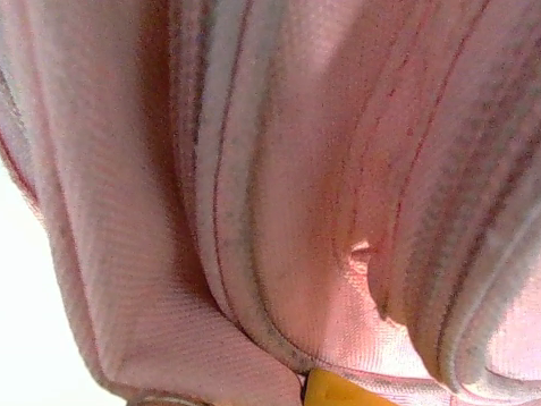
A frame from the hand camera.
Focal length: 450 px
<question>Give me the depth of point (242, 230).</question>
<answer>0.075 m.</answer>
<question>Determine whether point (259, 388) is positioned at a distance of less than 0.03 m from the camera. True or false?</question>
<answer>False</answer>
